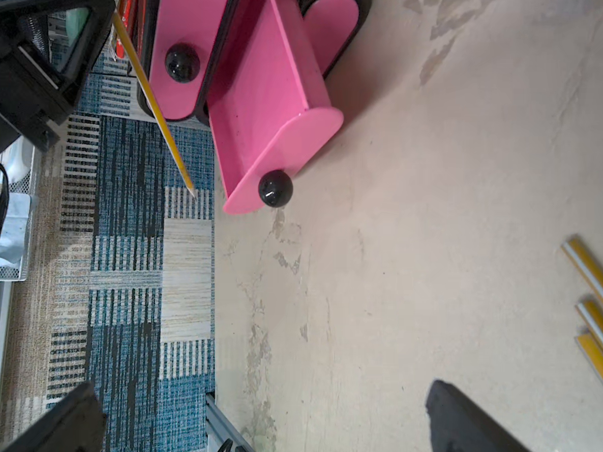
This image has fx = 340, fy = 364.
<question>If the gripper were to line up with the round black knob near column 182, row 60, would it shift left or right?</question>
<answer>Left.</answer>
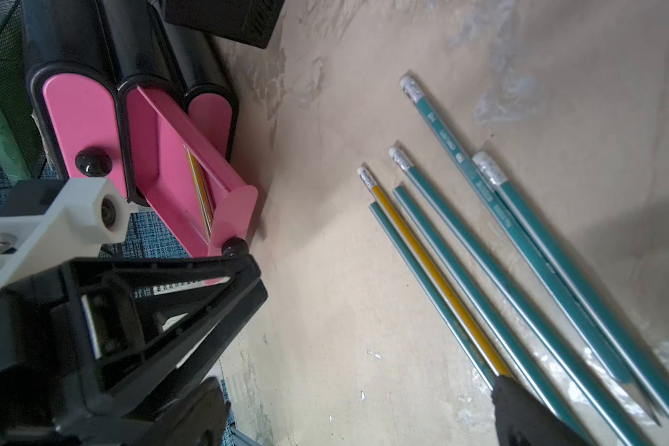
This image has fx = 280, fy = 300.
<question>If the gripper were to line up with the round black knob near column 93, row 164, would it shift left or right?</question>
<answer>Left.</answer>
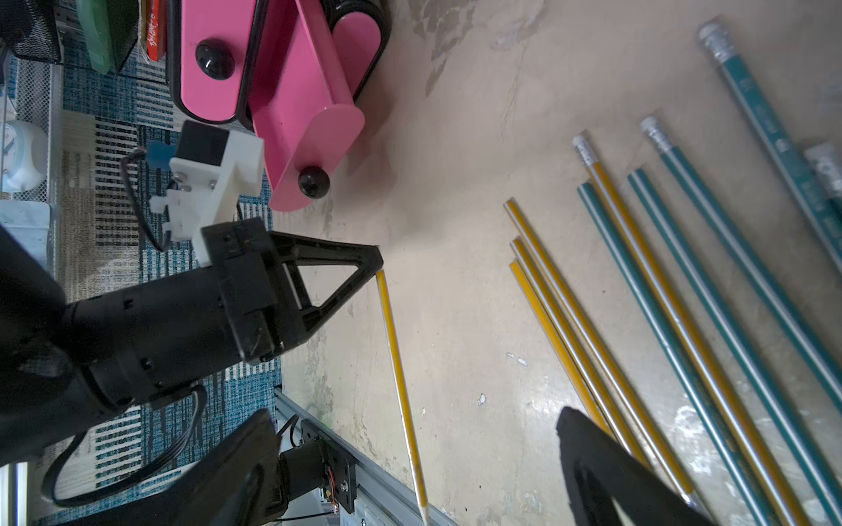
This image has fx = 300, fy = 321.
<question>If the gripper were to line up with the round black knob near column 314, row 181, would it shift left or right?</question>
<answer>Left.</answer>
